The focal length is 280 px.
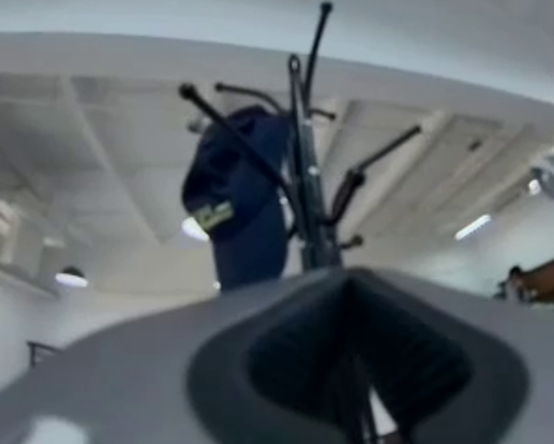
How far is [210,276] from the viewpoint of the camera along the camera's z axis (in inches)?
218.34

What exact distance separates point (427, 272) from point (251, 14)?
6.39 metres

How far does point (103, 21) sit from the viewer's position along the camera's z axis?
854 millimetres

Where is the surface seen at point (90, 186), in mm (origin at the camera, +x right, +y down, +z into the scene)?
(-2869, -383, 4177)

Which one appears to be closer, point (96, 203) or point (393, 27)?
point (393, 27)

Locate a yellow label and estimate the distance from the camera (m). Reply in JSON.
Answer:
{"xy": [227, 210], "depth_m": 0.358}

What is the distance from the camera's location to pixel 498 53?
1308 mm

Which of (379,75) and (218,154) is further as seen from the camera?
(379,75)

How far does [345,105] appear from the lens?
3.14 metres

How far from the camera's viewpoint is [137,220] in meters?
4.85

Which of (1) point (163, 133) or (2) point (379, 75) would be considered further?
(1) point (163, 133)

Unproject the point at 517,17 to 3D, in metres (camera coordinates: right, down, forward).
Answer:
(2.602, -2.089, 1.785)

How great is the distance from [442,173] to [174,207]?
184.11 inches

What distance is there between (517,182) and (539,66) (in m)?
3.88

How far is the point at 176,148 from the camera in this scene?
3.61 metres

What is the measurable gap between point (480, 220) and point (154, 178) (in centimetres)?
654.6

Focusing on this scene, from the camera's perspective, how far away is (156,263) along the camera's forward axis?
17.850 ft

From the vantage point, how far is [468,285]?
578.4 centimetres
